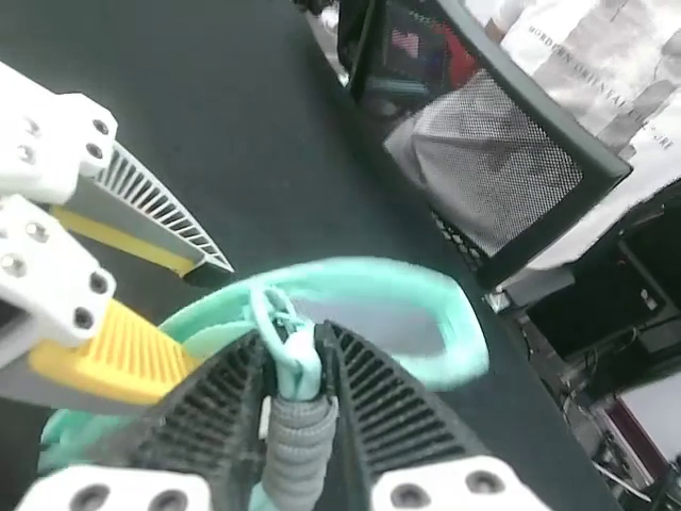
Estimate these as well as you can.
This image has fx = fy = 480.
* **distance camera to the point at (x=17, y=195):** 4.5 inches.
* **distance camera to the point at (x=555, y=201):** 21.3 inches.
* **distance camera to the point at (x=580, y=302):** 56.9 inches.
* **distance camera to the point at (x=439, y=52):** 23.1 inches.
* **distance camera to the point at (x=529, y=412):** 18.9 inches.
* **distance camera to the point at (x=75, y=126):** 5.6 inches.
